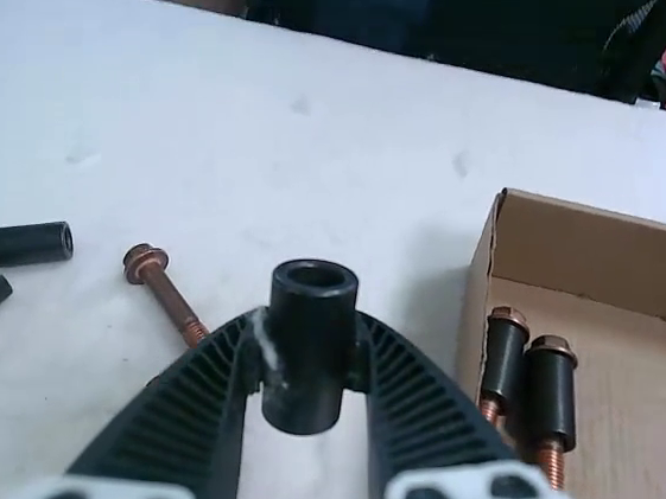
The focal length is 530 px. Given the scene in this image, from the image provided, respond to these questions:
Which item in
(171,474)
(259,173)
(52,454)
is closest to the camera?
(171,474)

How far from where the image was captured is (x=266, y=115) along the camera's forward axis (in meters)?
0.369

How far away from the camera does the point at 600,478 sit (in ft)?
0.710

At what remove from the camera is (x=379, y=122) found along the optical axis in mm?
373

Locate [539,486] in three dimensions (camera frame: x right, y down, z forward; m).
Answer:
(0.030, 0.035, 0.078)

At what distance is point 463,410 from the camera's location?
9.8 centimetres

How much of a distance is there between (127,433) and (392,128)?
0.309 meters

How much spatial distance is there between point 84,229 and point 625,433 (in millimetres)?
276

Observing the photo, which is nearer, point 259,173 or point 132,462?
point 132,462

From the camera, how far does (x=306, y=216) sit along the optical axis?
30.1cm

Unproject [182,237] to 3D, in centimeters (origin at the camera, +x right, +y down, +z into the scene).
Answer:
(-7.9, -0.6, 28.2)

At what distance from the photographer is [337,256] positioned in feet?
0.926

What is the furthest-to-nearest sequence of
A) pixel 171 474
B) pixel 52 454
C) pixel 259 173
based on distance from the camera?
pixel 259 173 → pixel 52 454 → pixel 171 474

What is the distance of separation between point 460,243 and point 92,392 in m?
0.195

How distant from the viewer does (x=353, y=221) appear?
0.986ft

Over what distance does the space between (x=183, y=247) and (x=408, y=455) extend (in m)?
0.213

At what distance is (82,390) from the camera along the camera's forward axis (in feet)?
0.728

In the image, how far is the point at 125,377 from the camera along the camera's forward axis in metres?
0.228

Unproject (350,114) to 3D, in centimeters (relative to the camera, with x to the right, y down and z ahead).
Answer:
(1.3, -9.5, 37.7)

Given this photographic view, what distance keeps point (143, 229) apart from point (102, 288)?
0.041 meters

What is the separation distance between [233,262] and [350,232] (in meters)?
0.066

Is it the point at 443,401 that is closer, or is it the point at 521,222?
the point at 443,401
